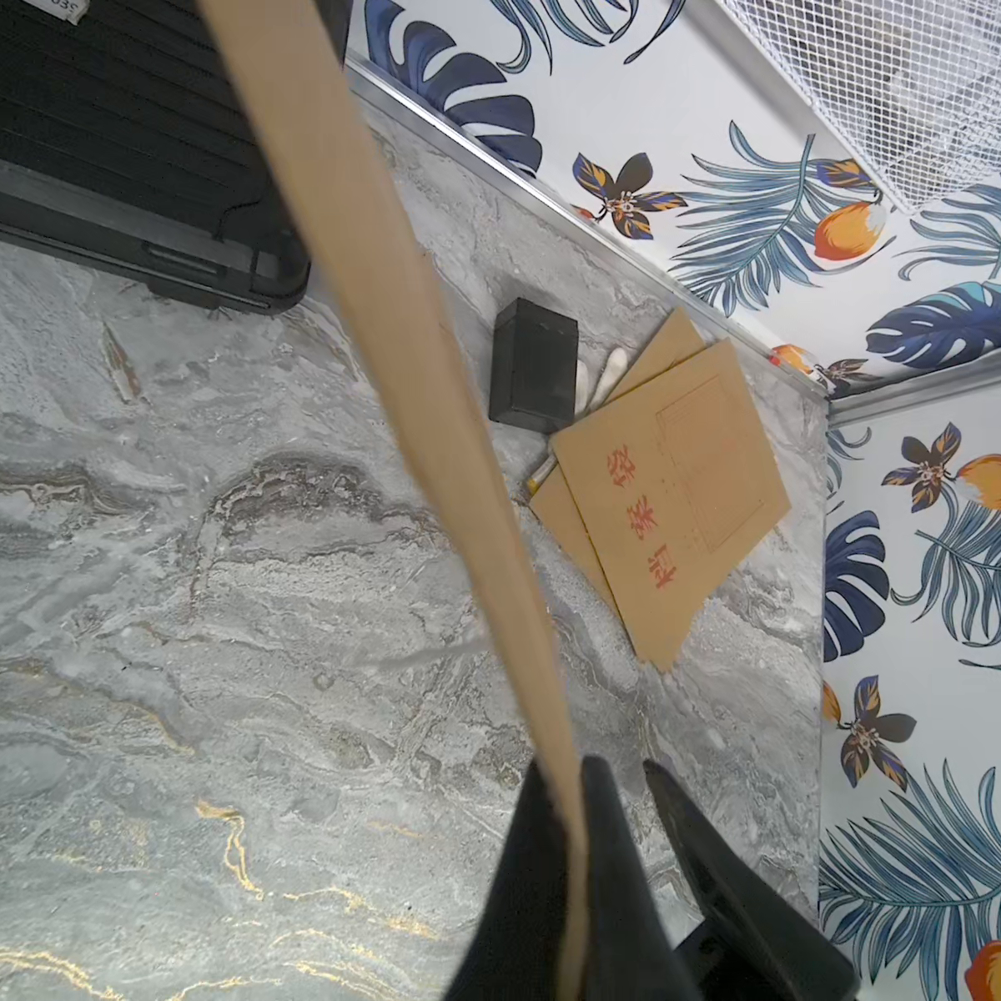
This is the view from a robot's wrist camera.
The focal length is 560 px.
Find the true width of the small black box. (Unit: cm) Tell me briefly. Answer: Somewhere near 7.8 cm.
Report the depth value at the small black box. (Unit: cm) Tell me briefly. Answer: 52.0 cm or so.
